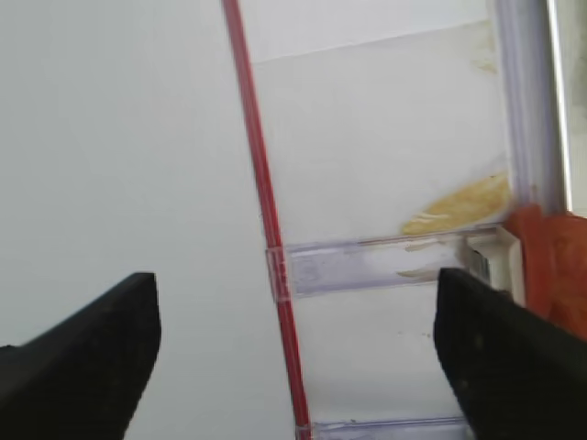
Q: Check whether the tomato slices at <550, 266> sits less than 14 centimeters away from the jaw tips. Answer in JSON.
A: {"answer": false}
